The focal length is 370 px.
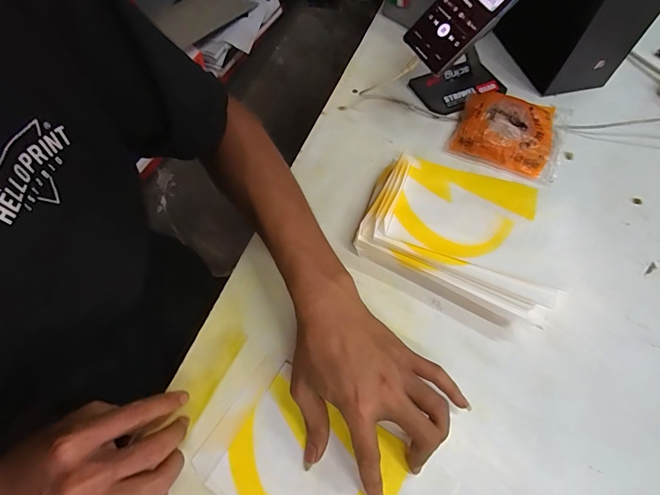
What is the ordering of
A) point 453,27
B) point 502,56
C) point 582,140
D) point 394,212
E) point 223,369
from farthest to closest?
1. point 502,56
2. point 582,140
3. point 453,27
4. point 394,212
5. point 223,369

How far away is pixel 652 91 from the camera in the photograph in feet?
1.846

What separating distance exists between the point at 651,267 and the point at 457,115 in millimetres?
296

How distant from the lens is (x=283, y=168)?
0.381m

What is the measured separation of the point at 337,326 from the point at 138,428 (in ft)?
0.551

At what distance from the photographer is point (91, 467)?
0.832 feet

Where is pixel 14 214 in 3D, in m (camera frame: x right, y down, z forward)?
(-0.201, -0.021, 0.238)

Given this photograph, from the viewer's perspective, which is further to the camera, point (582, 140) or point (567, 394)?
point (582, 140)

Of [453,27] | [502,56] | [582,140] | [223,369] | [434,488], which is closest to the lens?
[434,488]

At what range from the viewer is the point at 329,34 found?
188.6 cm

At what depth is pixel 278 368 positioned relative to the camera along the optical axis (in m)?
0.355

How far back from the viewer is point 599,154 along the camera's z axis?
0.498 metres

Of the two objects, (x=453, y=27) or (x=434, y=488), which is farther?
(x=453, y=27)

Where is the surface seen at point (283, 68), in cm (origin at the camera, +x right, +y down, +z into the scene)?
(-21.4, -82.9, 173.7)

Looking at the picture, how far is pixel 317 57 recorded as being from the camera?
5.826 ft

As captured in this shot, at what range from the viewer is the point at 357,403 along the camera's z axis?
0.278m

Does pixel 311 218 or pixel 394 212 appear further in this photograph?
pixel 394 212

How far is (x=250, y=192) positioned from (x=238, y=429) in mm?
211

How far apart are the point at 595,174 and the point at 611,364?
0.245m

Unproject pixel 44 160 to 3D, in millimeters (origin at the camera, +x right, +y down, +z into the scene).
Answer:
(-199, -60, 261)

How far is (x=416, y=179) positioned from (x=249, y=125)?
19.1 centimetres

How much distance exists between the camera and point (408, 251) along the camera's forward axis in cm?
38.2

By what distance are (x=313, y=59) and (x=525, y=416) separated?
1779 millimetres
